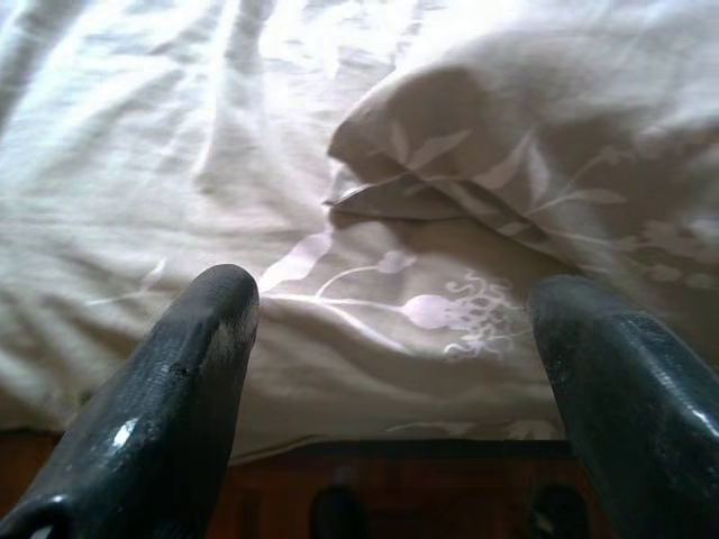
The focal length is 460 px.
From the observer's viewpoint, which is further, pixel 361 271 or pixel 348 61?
pixel 348 61

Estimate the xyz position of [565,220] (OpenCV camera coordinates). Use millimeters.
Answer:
(109, -27, 239)

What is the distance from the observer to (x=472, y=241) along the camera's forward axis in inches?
11.22

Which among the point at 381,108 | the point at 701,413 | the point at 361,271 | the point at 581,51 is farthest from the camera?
the point at 361,271

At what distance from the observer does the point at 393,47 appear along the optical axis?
0.342m

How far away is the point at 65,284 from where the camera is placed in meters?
0.261

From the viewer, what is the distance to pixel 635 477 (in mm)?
66

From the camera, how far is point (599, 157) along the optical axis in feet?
0.725

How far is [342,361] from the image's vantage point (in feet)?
0.895

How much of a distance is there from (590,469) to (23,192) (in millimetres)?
329

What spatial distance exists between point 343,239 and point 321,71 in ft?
0.444

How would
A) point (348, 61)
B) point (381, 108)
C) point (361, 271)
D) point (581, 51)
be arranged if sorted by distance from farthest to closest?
point (348, 61) > point (361, 271) > point (381, 108) > point (581, 51)

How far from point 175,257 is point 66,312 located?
0.069m

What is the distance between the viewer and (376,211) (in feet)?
0.939

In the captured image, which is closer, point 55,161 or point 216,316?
point 216,316

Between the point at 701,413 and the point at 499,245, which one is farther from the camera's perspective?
the point at 499,245

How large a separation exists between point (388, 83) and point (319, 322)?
0.142 m

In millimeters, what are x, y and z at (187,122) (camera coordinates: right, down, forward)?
(-119, -101, 301)

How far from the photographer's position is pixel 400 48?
1.123 ft

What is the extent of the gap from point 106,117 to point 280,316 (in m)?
0.181

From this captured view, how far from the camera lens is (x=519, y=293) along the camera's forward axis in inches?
10.98

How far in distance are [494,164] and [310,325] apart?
0.139 metres

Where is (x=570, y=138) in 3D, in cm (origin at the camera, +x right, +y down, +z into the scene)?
(10.3, -6.6, 22.1)
